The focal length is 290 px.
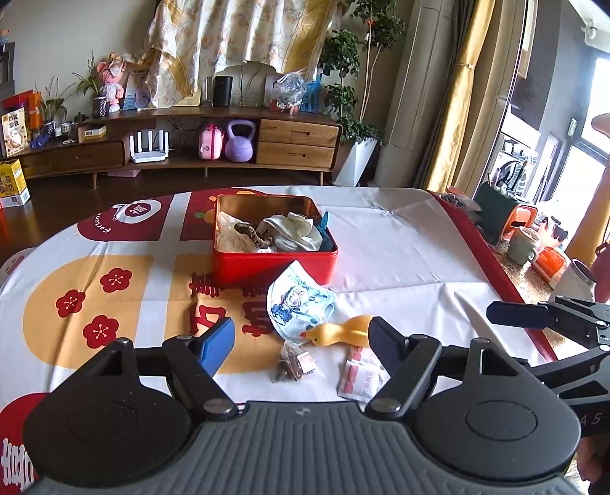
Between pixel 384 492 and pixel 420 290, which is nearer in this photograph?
pixel 384 492

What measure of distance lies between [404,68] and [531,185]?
1583mm

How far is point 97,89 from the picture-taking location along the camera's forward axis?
1.233 metres

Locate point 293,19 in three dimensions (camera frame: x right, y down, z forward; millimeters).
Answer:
(-50, -1449, 1320)

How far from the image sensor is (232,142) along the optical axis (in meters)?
1.566

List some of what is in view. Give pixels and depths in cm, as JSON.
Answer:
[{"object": "red-and-white sachet", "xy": [360, 380], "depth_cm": 29.7}, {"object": "tea bag", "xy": [293, 364], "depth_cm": 28.8}, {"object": "blue cartoon-print mask", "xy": [297, 304], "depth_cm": 37.4}, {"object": "red tin box", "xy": [228, 266], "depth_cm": 36.8}, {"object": "yellow rubber duck", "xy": [339, 332], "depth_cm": 33.2}]

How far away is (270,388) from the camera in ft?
0.927

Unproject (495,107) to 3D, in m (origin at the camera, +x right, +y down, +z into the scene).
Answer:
(1.234, -0.932, 1.324)

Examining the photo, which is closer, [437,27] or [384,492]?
[384,492]

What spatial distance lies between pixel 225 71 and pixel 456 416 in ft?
6.446

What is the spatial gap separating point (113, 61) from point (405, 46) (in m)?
1.887

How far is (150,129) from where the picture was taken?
1.477 m

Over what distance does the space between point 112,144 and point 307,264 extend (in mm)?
1581

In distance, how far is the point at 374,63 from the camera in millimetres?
1530

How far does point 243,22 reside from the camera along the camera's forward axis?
1.261 m

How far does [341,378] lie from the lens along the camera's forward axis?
11.99 inches

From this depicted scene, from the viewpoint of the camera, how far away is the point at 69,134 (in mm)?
1225

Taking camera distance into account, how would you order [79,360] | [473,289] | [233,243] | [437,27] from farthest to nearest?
[437,27], [473,289], [233,243], [79,360]
